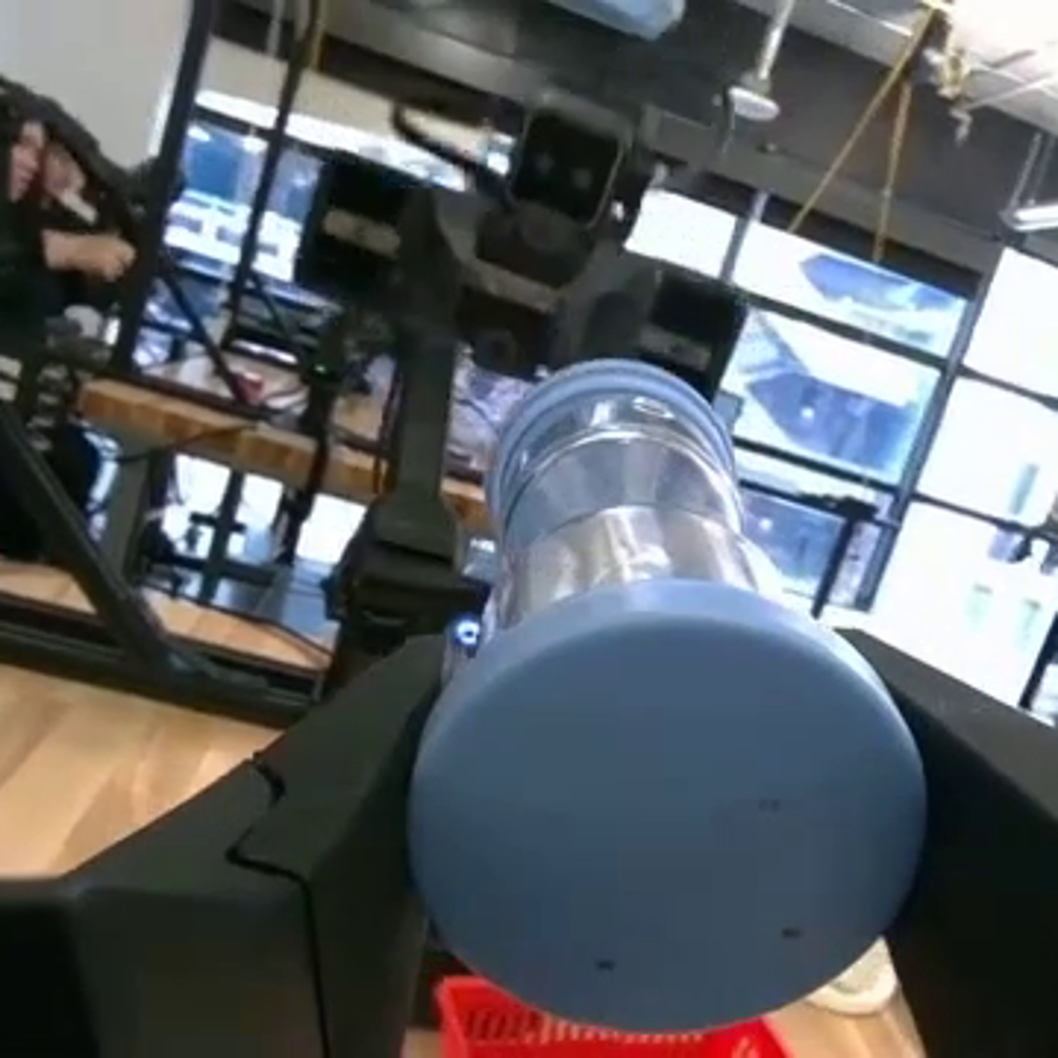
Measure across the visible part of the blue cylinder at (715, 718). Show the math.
True size ≈ 3.8 cm
Opposite edges: (473, 658), (920, 770)
Size in the image = √((920 - 473)² + (770 - 658)²) = 461 px
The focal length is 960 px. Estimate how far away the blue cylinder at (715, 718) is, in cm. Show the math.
Depth = focal length × true size / size in the image = 960 × 3.8 / 461 = 7.9 cm
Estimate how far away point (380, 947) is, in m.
0.07
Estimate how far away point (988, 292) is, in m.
4.52
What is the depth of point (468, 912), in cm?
8.0
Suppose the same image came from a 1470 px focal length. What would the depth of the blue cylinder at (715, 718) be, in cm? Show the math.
Depth = focal length × true size / size in the image = 1470 × 3.8 / 461 = 12.1 cm
